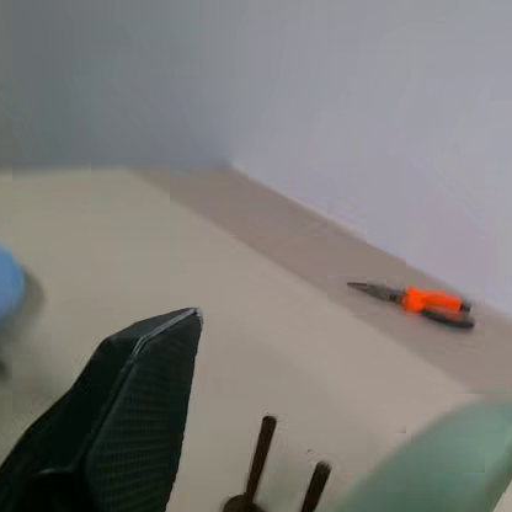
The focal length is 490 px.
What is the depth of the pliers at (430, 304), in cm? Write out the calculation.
Actual size ≈ 13.9 cm
Edges: (367, 283), (472, 318)
Size in the image = √((472 - 367)² + (318 - 283)²) = 111 px
Distance = focal length × actual size / size in the image = 490 × 13.9 / 111 = 61.4 cm
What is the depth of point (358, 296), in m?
0.590
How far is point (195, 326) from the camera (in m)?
0.097
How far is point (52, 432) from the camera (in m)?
0.060
